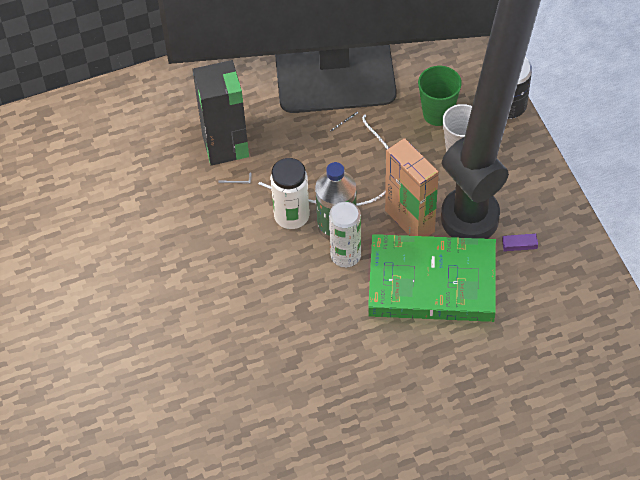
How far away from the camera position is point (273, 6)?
2.739 meters

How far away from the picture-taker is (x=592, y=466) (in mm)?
2475

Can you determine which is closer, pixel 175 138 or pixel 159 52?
pixel 175 138

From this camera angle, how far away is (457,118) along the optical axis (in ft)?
9.103

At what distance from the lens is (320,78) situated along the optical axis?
9.531 ft

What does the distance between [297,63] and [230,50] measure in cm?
15.6

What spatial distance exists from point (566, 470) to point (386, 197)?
0.576 m

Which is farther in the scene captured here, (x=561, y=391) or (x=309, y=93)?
(x=309, y=93)

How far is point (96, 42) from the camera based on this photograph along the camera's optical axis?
317.5cm

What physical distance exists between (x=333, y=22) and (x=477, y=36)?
10.92 inches

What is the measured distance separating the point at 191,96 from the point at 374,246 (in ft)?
1.622

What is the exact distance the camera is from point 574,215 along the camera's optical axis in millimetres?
2736

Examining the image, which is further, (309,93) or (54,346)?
(309,93)

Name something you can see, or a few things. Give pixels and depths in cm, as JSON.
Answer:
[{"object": "box", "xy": [411, 189], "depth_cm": 259.9}, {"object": "monitor", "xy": [319, 41], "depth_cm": 283.1}]

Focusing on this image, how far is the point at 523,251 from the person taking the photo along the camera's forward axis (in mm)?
2698

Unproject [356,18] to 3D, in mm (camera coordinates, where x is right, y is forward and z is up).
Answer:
(66, 2786, 400)

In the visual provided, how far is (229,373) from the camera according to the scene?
258.3 cm

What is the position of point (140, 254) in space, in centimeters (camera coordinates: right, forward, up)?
(-31.6, 271.5, -2.6)
